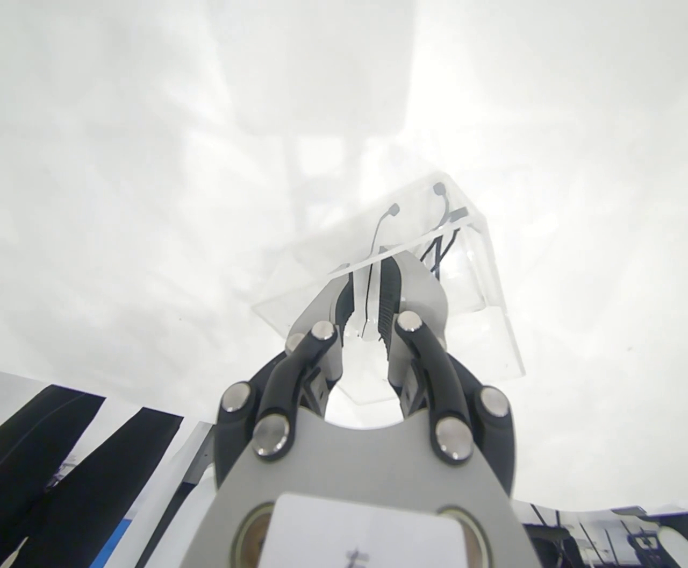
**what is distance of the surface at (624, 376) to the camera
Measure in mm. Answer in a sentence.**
From where the picture was taken, the surface at (624, 376) is about 181 millimeters away.

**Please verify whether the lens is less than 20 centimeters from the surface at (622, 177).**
yes

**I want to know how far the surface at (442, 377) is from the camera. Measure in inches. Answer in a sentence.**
From the viewpoint of this photo, the surface at (442, 377) is 2.8 inches away.

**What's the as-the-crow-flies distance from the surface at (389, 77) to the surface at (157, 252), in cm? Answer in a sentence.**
The Euclidean distance from the surface at (389, 77) to the surface at (157, 252) measures 15.0 centimeters.

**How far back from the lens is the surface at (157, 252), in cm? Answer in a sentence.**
The surface at (157, 252) has a depth from the camera of 13.7 centimeters.

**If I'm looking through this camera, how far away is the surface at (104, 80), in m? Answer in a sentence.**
In this image, the depth of the surface at (104, 80) is roughly 0.091 meters.

